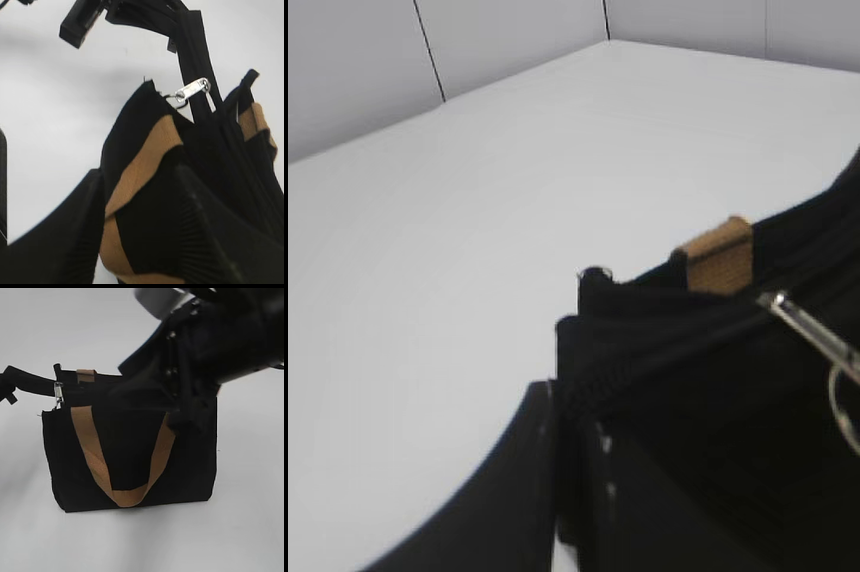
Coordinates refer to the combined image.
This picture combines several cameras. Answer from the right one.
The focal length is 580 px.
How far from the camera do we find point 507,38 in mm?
963

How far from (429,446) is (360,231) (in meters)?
0.34

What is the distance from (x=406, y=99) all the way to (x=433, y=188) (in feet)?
1.06

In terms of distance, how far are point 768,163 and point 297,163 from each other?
0.66 m

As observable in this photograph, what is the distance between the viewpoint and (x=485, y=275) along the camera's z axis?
1.616 ft

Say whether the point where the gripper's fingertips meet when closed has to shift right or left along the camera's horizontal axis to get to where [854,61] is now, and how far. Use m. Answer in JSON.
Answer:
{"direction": "right", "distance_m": 0.345}

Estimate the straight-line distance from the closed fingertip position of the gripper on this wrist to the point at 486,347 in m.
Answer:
0.30

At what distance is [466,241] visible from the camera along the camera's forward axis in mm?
547

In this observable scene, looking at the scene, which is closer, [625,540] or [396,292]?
[625,540]

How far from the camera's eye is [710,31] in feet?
2.91

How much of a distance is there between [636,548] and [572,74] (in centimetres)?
92.9

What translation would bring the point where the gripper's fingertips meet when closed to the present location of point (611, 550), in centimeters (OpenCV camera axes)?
(0.5, 0.0, -5.5)

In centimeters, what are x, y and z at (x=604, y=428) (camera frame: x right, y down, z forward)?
(0.5, 2.3, 9.6)

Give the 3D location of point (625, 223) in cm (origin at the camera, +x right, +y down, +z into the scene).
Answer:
(4.5, -5.5, 51.3)

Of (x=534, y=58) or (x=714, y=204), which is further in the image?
(x=534, y=58)

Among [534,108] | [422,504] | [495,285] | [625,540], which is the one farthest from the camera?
[534,108]

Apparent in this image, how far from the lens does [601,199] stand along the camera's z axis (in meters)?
0.56

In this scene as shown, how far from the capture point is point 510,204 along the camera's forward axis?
59.3 cm

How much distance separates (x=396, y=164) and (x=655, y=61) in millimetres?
416

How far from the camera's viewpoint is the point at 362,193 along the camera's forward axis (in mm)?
698

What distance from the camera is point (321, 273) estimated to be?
0.56 metres

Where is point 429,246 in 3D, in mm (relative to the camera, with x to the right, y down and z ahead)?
(-138, -37, 554)

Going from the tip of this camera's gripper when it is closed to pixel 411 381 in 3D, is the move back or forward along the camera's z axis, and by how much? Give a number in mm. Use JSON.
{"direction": "forward", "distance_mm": 280}

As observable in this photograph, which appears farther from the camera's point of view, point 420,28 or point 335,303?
point 420,28

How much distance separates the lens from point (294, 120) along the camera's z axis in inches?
32.85

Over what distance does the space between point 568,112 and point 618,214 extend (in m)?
0.30

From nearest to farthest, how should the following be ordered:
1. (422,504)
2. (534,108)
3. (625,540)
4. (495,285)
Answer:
(625,540) < (422,504) < (495,285) < (534,108)
